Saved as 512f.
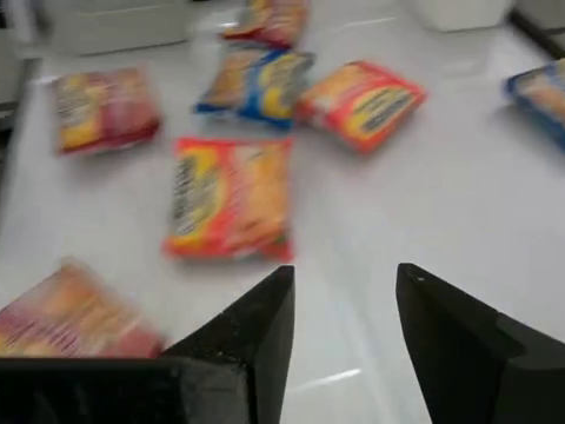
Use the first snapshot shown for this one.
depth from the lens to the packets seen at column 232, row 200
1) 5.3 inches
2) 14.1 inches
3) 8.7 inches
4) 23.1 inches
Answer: 2
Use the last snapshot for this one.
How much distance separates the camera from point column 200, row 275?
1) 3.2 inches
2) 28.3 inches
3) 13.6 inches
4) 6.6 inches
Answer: 3
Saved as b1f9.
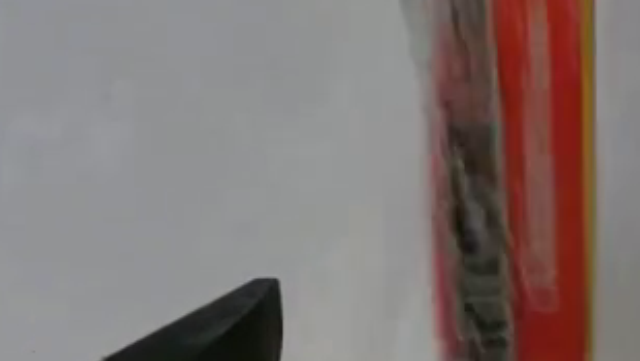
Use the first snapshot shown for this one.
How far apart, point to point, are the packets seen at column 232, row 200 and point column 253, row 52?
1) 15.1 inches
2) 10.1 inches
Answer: 2
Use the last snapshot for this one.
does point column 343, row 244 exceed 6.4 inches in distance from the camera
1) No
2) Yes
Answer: 2
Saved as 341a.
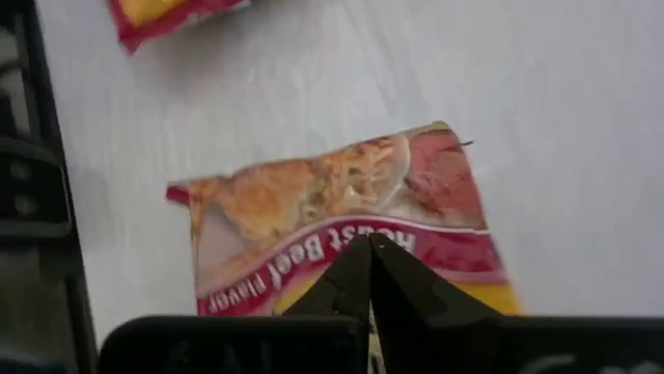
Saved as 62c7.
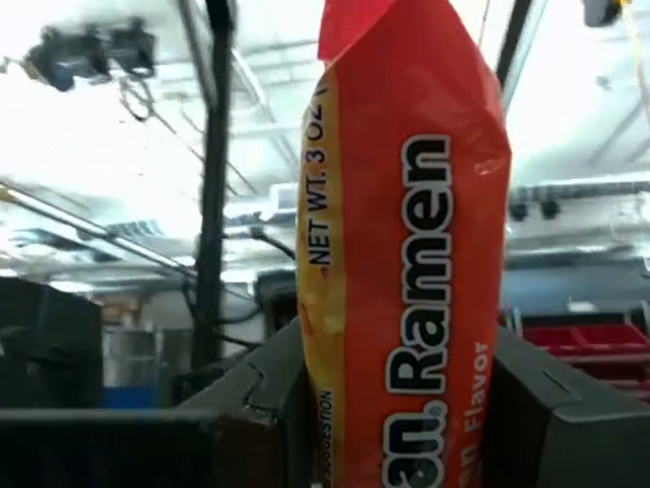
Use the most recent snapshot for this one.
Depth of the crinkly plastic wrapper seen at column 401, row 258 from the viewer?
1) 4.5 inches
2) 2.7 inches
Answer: 2
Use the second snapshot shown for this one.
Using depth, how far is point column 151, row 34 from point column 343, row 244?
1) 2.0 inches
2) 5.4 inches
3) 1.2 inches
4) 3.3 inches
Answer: 2
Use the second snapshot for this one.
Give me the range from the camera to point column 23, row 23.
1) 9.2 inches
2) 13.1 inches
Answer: 2
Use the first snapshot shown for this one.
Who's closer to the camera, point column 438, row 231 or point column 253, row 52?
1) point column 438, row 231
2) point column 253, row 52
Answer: 1
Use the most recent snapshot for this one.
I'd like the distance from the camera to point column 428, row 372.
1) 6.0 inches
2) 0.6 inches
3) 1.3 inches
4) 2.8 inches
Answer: 4
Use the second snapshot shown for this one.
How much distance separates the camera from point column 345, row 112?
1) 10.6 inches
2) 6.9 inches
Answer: 1
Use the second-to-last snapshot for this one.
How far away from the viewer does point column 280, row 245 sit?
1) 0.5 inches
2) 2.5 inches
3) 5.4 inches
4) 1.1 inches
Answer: 3
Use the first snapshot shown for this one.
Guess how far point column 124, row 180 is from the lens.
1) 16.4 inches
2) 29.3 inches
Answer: 1
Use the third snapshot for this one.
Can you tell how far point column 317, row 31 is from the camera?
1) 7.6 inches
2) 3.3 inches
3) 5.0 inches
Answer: 1
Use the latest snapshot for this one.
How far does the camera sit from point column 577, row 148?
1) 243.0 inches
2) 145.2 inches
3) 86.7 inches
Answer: 2
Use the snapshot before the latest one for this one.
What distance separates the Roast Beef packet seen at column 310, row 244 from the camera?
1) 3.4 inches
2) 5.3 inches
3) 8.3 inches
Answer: 2
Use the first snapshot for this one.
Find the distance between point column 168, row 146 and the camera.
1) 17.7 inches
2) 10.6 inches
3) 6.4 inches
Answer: 1
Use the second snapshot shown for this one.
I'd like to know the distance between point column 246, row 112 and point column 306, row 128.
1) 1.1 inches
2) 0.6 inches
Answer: 1
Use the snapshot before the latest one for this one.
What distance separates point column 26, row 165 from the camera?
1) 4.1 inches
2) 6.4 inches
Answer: 2
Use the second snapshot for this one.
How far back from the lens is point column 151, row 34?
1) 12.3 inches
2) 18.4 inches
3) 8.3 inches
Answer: 1
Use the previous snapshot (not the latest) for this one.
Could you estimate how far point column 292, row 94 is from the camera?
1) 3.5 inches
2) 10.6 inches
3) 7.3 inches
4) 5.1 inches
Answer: 3
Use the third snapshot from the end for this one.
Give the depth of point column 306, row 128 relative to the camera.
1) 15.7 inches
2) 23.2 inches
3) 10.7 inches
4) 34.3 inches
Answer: 3
